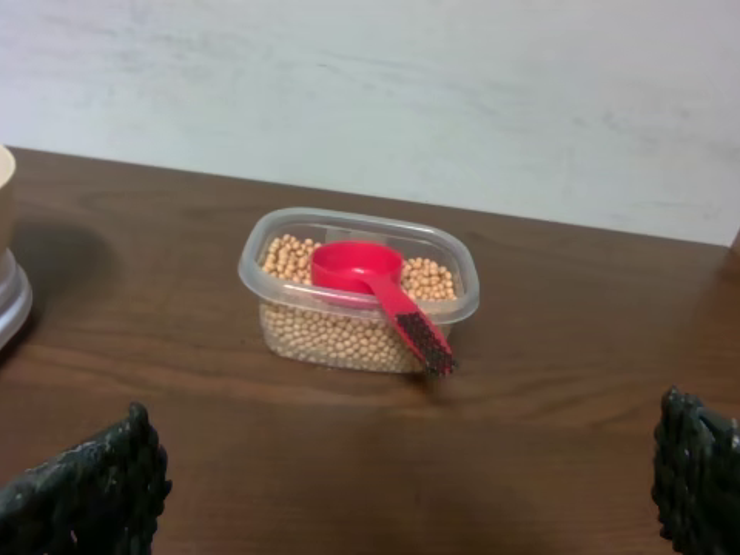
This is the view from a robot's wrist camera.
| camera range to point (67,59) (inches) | 21 |
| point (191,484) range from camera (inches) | 10 |
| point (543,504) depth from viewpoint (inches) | 11 |
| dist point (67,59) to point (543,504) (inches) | 23 |
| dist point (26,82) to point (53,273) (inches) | 11 |
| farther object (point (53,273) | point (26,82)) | point (26,82) |
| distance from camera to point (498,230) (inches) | 23 |
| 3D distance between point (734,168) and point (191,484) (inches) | 28 |
